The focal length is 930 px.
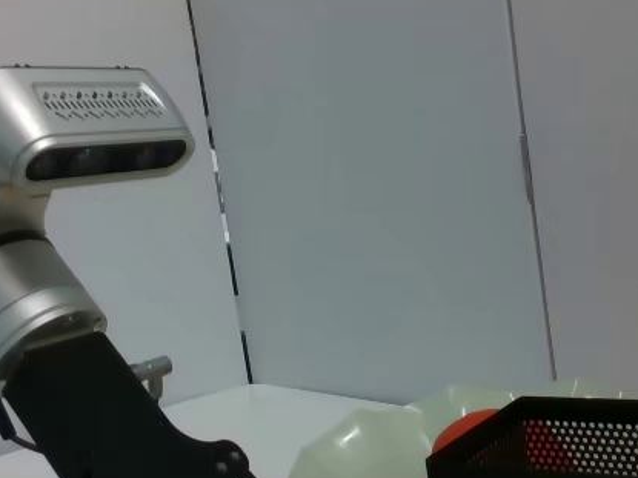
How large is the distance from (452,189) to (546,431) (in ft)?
1.26

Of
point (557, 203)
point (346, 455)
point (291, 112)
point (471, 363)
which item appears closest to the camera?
point (346, 455)

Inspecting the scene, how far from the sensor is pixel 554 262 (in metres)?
0.65

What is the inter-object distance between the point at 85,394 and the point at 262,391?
61.6 centimetres

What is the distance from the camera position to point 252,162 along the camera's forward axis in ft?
2.99

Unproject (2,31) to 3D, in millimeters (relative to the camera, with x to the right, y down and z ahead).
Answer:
(-284, -186, 853)

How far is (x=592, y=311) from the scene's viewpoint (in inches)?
24.67

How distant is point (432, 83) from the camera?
708mm

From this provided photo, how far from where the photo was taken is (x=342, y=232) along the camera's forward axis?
0.82 meters

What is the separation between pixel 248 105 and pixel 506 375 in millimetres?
373

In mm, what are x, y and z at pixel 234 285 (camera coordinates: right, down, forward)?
(-89, 48, 973)

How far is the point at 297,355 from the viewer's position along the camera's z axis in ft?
2.98

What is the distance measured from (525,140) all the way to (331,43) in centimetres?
21.7

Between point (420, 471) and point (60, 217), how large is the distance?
0.48m

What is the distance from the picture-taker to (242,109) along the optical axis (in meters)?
0.91

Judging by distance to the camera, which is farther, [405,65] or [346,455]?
[405,65]

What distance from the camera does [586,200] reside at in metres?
0.62

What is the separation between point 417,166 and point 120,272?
33.4 centimetres

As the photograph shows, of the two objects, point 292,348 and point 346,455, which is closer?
point 346,455

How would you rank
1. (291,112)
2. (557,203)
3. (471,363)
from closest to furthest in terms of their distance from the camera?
1. (557,203)
2. (471,363)
3. (291,112)

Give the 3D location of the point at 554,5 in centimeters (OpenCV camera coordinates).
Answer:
(15.2, -15.1, 61.3)

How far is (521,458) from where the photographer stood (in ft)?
1.12

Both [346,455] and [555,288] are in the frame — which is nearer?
[346,455]
